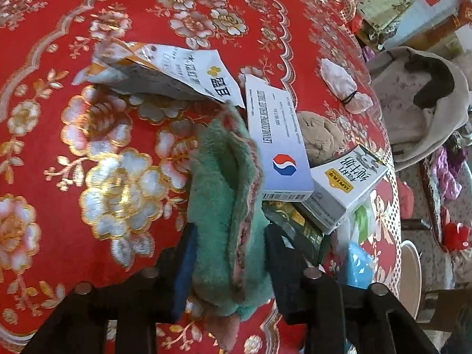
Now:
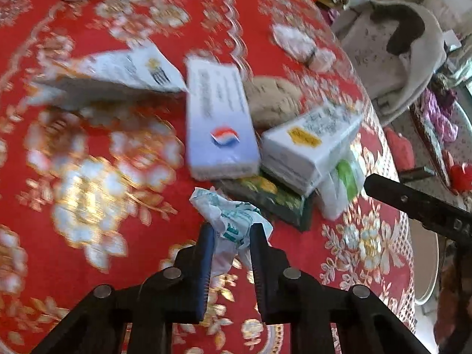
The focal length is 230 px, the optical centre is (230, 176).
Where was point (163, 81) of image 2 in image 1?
[222, 91]
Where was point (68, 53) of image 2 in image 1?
[124, 32]
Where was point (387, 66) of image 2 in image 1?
[410, 116]
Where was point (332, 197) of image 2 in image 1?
[346, 237]
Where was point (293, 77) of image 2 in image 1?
[330, 114]
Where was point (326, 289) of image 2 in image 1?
on the gripper
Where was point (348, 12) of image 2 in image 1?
[384, 55]
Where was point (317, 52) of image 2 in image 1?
[357, 94]
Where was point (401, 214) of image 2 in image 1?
[396, 262]
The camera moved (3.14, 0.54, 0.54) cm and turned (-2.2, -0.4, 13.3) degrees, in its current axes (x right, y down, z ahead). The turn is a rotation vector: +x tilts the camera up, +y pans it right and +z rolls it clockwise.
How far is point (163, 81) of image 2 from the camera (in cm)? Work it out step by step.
Same point in image 1: (222, 91)
Lens distortion: too large to triangulate
Depth by eye ~ 16.6 cm
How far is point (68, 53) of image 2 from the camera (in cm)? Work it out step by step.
Same point in image 1: (124, 32)
Lens distortion: too large to triangulate
Depth by eye ~ 16.4 cm
